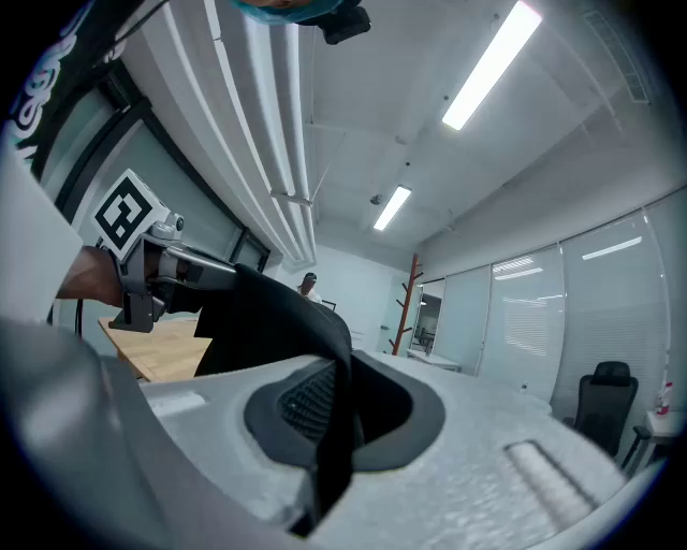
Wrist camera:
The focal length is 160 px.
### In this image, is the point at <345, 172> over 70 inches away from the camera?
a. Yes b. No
a

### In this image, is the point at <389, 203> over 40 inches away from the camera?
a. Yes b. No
a

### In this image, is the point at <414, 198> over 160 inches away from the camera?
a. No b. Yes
a

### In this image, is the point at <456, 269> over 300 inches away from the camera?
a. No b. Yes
a

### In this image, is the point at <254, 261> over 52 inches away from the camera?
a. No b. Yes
b

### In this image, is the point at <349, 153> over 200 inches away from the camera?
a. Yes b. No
b

